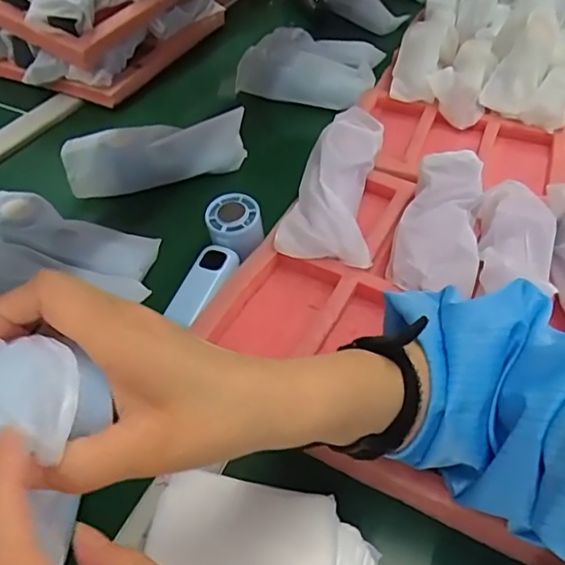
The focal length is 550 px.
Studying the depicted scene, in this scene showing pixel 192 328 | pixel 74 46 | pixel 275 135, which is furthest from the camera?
pixel 275 135

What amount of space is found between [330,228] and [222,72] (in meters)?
0.59

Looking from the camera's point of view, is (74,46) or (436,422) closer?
(436,422)

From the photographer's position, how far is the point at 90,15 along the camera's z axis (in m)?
0.71

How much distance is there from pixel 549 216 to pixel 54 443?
0.48 metres

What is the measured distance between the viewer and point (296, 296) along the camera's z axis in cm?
52.0

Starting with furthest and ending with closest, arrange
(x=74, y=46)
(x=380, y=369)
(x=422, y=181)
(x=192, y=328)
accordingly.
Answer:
(x=74, y=46) → (x=422, y=181) → (x=192, y=328) → (x=380, y=369)

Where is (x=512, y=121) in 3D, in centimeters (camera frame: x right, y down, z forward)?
(29.1, -20.3, 70.1)

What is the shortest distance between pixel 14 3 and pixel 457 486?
2.417ft

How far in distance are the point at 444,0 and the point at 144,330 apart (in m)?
0.85

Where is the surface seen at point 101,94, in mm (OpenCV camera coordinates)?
(-242, -251, 741)

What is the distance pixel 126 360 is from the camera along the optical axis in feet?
0.76

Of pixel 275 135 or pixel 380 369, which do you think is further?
pixel 275 135

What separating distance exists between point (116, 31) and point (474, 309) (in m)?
0.62

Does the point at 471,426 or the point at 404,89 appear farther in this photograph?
the point at 404,89

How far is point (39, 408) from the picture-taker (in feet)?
0.69

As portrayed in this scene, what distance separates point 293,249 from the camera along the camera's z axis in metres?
0.52

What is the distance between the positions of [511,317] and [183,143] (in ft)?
1.39

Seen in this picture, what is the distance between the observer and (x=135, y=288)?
1.543ft

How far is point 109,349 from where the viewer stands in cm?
23.1

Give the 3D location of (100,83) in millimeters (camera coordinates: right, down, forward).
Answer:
(-240, -262, 731)

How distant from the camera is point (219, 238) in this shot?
21.01 inches

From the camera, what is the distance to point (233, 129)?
65.9 cm
